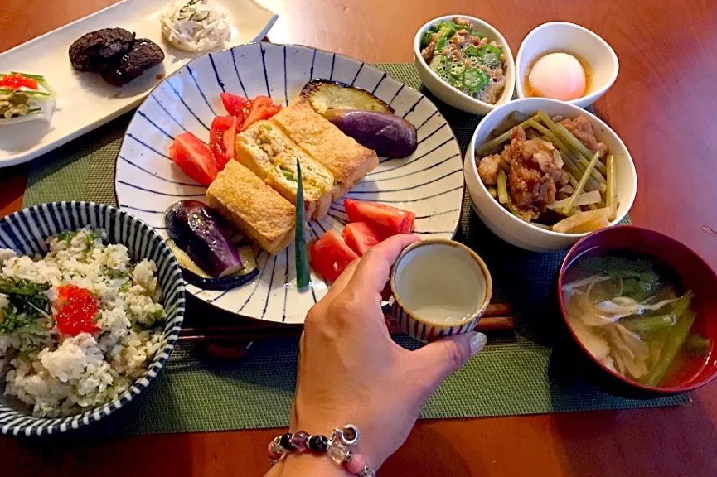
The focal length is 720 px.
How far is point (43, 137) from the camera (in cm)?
53.1
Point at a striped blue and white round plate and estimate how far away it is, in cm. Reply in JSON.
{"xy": [283, 85], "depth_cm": 57.8}
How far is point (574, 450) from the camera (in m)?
0.453
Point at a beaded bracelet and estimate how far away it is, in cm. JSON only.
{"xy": [333, 453], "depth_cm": 35.1}
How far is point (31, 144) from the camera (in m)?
0.526
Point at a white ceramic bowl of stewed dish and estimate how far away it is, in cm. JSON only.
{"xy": [501, 212], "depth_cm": 47.9}
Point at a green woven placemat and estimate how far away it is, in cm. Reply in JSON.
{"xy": [272, 362], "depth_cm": 46.1}
